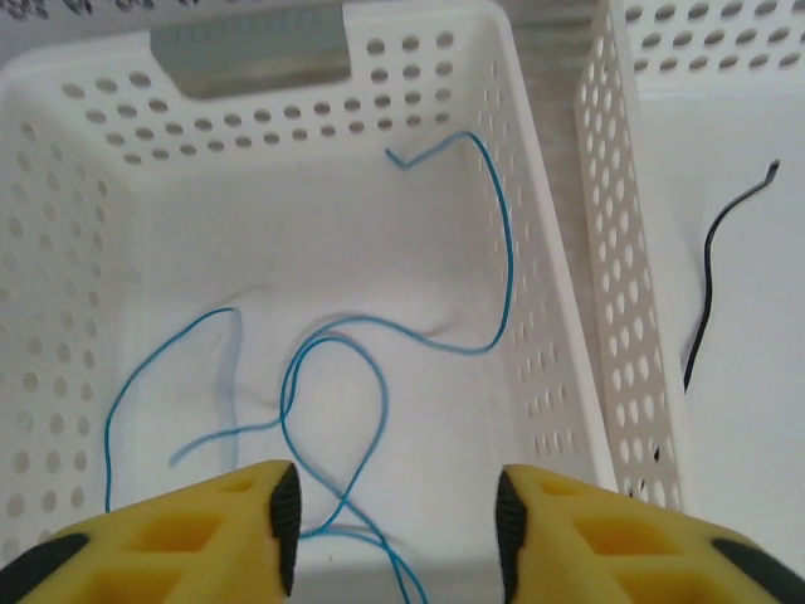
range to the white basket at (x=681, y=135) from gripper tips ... 25.8 cm
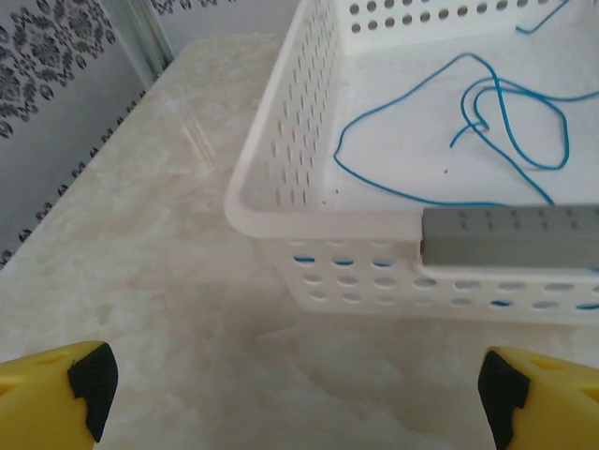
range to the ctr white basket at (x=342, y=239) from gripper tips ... 3.7 cm
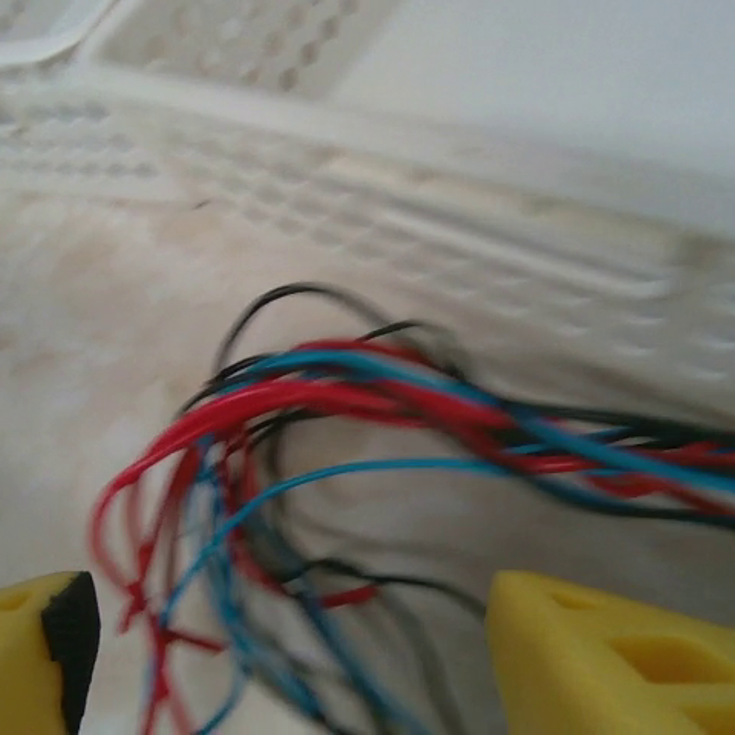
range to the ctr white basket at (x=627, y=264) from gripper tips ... 8.4 cm
